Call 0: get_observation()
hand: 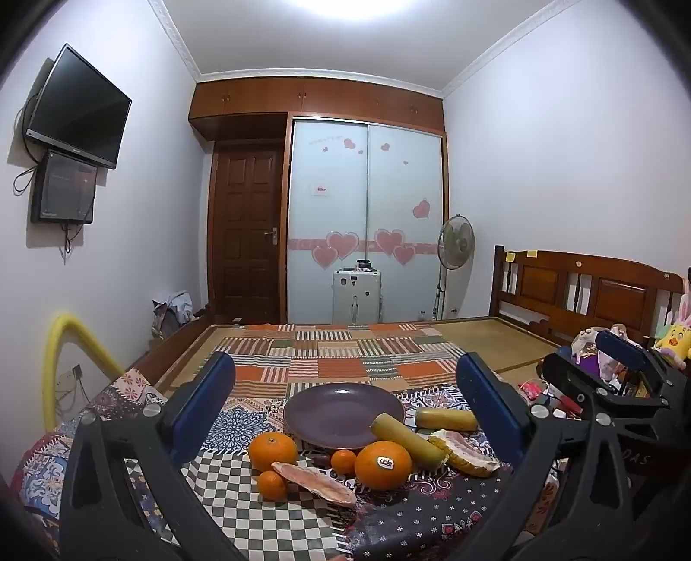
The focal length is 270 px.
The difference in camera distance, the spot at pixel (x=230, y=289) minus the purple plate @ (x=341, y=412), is eight feet.
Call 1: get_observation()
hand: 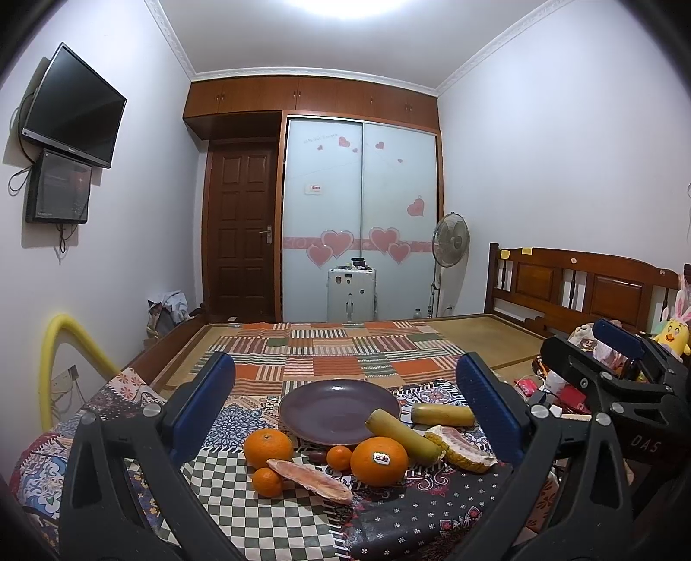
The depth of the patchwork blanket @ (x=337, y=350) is four feet.
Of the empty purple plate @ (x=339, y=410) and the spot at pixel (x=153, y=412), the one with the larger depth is the empty purple plate @ (x=339, y=410).
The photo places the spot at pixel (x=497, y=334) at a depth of four feet.
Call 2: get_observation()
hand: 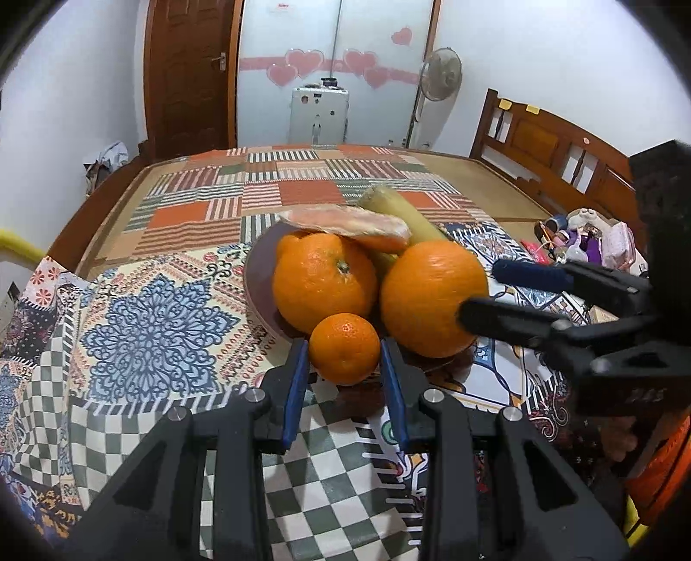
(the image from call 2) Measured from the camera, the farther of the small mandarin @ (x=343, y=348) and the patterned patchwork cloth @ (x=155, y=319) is the patterned patchwork cloth.
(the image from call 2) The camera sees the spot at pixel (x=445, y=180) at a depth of three feet.
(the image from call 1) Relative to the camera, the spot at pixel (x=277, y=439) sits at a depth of one foot.
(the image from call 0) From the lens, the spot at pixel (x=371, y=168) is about seven feet away.
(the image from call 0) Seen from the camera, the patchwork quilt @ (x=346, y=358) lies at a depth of four feet.
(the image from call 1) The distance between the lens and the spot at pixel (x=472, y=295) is seven feet.
